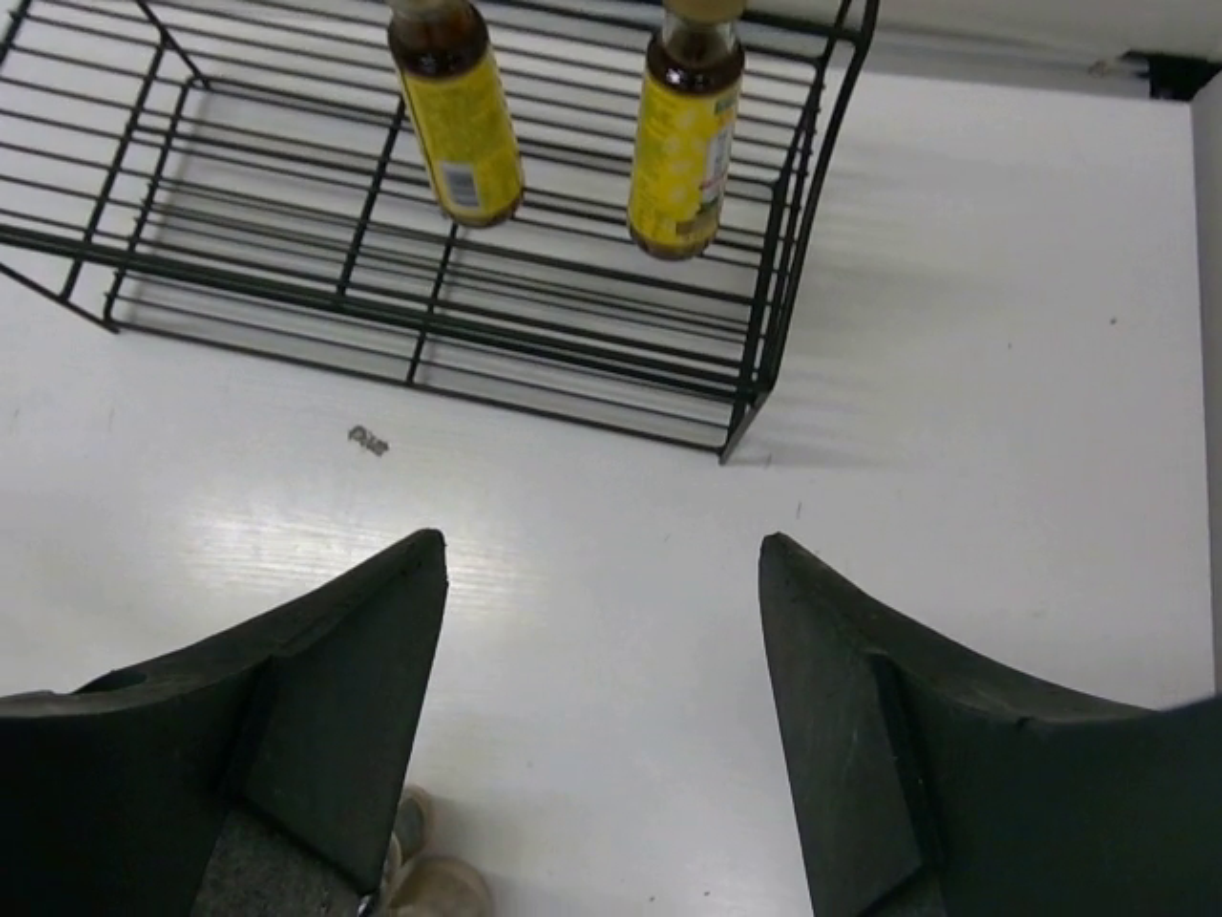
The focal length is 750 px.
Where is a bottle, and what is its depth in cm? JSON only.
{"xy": [443, 56], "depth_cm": 26.6}
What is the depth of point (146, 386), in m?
0.50
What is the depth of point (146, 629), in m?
0.47
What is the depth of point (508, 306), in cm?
50.8
